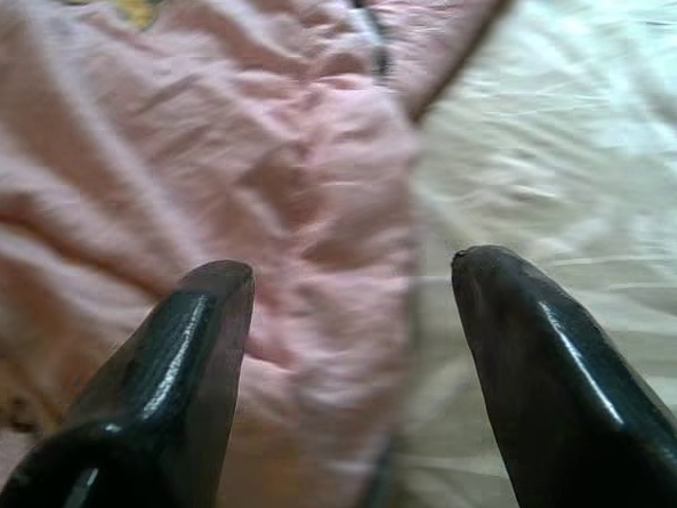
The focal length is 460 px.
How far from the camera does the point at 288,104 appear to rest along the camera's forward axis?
0.175 m

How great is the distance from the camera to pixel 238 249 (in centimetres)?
14.8

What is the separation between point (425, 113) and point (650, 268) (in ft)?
0.436

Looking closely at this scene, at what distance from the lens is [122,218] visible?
13.6 centimetres

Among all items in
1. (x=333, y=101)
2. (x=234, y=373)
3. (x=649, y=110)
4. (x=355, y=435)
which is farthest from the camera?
(x=649, y=110)

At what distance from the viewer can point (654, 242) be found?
0.200 meters

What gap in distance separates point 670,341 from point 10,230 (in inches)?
9.09

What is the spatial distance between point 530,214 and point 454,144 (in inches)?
2.17

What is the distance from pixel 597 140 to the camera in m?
0.240

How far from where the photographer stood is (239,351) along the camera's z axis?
0.291 feet

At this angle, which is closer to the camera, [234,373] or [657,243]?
[234,373]

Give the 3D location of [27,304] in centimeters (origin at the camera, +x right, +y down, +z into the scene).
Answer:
(-8.5, 1.4, 12.4)

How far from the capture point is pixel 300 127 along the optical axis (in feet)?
0.555

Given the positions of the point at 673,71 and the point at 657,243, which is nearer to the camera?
the point at 657,243

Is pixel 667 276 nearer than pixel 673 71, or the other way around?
pixel 667 276

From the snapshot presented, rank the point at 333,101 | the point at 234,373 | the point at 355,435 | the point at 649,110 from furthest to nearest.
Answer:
the point at 649,110
the point at 333,101
the point at 355,435
the point at 234,373

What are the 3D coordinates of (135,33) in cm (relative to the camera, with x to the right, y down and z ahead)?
(-7.8, -8.4, 17.3)

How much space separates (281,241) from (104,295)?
2.19 inches

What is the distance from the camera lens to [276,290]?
0.145m

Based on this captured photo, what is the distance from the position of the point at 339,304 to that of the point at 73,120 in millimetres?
104

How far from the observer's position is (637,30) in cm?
31.8

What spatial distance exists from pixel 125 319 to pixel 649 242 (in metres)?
0.210

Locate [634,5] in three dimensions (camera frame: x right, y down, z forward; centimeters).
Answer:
(22.0, -18.6, 34.0)
